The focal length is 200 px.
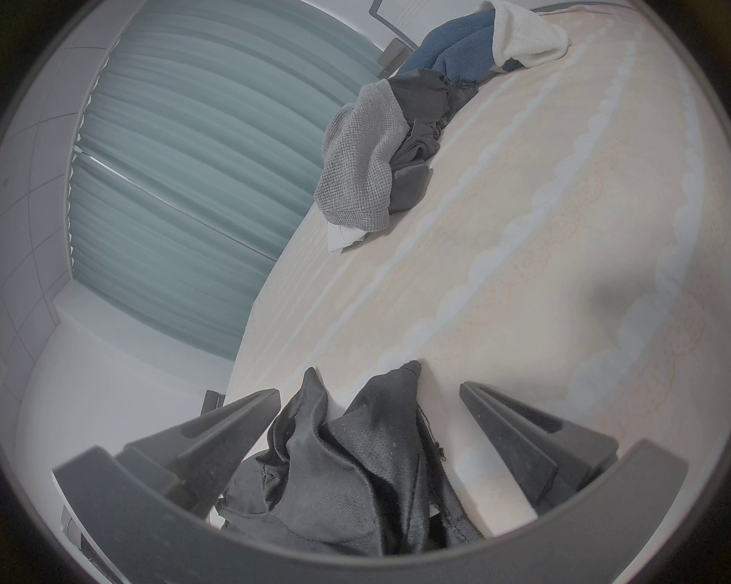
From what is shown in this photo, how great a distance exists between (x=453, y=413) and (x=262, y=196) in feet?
4.902

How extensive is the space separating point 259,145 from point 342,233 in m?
1.285

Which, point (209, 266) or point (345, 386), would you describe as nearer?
point (345, 386)

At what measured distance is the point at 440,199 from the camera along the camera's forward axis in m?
0.161

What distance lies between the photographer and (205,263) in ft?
4.422

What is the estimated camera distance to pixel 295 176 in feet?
3.742

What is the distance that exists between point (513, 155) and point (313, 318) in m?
0.286

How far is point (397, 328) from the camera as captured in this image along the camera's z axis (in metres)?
0.140

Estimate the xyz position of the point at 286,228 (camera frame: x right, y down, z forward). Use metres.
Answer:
(-0.572, -0.465, 1.340)

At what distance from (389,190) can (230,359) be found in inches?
107.37

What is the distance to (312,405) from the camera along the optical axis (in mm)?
170

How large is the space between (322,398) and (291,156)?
1.381m

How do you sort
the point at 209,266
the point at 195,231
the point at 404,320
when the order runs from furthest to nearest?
1. the point at 209,266
2. the point at 195,231
3. the point at 404,320

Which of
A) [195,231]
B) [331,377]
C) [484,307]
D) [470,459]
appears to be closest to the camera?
[470,459]

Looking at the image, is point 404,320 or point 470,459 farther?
point 404,320

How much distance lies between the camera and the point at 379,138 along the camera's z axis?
0.586ft

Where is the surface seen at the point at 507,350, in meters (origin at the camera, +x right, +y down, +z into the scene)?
(0.066, 0.027, 0.077)

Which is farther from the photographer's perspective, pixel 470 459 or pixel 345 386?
pixel 345 386

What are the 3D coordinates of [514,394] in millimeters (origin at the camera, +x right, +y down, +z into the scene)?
(64, 44, 66)

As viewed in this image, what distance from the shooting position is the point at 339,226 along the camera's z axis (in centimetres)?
23.9

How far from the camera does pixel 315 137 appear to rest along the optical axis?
1.020 metres

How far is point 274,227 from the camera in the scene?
131.8 centimetres

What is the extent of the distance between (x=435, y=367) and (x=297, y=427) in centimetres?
16.3
